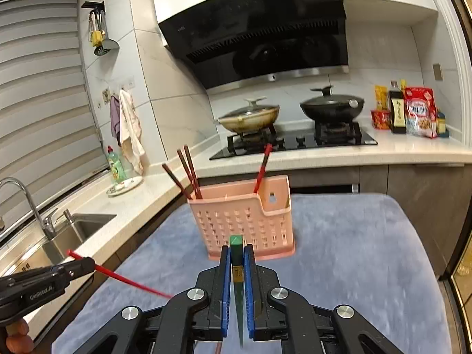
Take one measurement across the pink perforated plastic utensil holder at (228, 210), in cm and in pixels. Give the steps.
Physical size ≈ 18.1 cm
Opposite edges: (198, 228), (291, 214)
Size in the image = √((291 − 198)² + (228 − 214)²) = 94 px
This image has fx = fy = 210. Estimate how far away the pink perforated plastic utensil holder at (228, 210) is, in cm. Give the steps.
Distance = focal length × physical size ÷ size in the image = 210 × 18.1 ÷ 94 = 40.4 cm
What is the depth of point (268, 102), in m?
1.23
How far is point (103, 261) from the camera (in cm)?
47.7
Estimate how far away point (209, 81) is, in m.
1.17
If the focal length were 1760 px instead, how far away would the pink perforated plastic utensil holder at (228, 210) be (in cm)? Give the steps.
Distance = focal length × physical size ÷ size in the image = 1760 × 18.1 ÷ 94 = 338.9 cm
